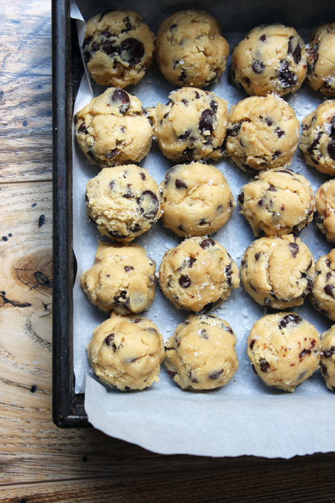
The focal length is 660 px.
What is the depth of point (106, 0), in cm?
36.1
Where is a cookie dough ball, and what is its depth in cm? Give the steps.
Position in the image: (284, 350)
Endpoints: (273, 314), (293, 390)
Apparent size = √((293 - 273)² + (390 - 314)²) = 79 px
Real size ≈ 4.2 cm
Distance from the camera = focal length · real size / apparent size = 660 · 4.2 / 79 = 35.1 cm
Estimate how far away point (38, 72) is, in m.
0.38
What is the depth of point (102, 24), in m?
0.35
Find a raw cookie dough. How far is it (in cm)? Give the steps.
Position in the image: (198, 274)
Endpoints: (159, 280), (237, 267)
Apparent size = √((237 - 159)² + (280 - 267)²) = 79 px
Real size ≈ 4.3 cm
Distance from the camera = focal length · real size / apparent size = 660 · 4.3 / 79 = 35.9 cm
